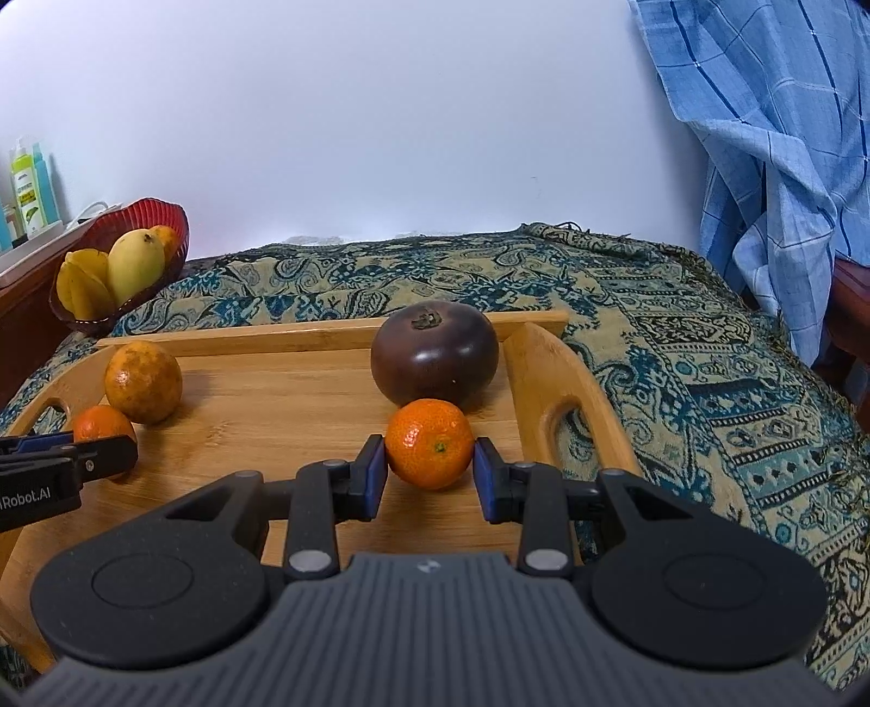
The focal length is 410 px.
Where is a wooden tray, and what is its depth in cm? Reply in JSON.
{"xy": [276, 398], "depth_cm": 22.8}
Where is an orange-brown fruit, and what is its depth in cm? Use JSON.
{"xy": [430, 440], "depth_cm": 13.4}
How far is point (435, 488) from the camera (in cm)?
13.7
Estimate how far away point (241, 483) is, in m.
0.08
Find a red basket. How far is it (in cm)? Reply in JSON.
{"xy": [149, 212], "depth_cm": 44.5}
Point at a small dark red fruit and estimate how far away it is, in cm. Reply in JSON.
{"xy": [433, 349], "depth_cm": 18.9}
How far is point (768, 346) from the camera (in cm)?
26.4
